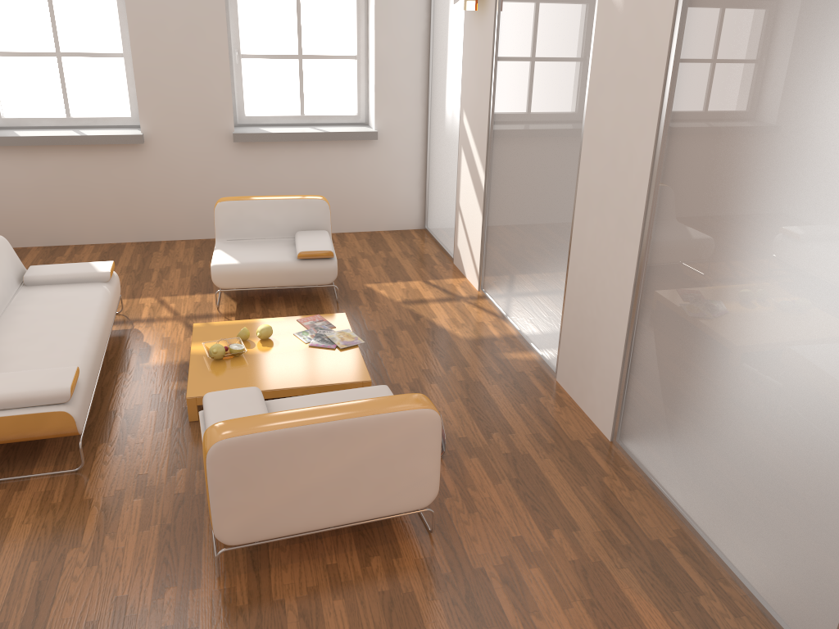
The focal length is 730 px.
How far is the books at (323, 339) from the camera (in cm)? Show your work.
Opposite edges: (308, 345), (336, 345)
Real size ≈ 17.6 cm
Apparent size = 336 - 308 = 28 px
Depth = focal length × real size / apparent size = 730 × 17.6 / 28 = 458.9 cm
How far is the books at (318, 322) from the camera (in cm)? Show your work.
Opposite edges: (296, 320), (335, 328)
Real size ≈ 26.1 cm
Apparent size = √((335 - 296)² + (328 - 320)²) = 40 px
Depth = focal length × real size / apparent size = 730 × 26.1 / 40 = 476.3 cm
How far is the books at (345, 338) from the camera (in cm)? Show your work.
Opposite edges: (322, 330), (363, 342)
Real size ≈ 27.1 cm
Apparent size = √((363 - 322)² + (342 - 330)²) = 43 px
Depth = focal length × real size / apparent size = 730 × 27.1 / 43 = 460.1 cm
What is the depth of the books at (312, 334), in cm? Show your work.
Opposite edges: (296, 336), (333, 325)
Real size ≈ 25.0 cm
Apparent size = √((333 - 296)² + (336 - 325)²) = 39 px
Depth = focal length × real size / apparent size = 730 × 25.0 / 39 = 467.9 cm
